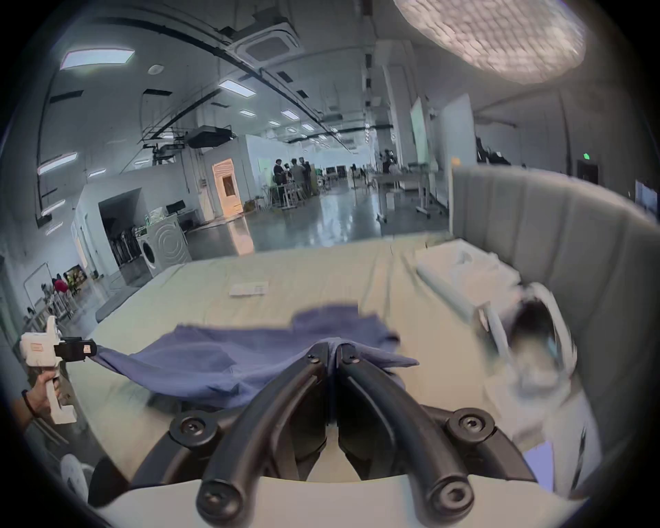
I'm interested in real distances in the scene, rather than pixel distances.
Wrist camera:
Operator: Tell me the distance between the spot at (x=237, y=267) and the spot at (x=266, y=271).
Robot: ~0.7 ft.
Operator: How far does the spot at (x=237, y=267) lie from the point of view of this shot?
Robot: ~3.0 ft.
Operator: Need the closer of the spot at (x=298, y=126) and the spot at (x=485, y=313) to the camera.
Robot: The spot at (x=485, y=313).
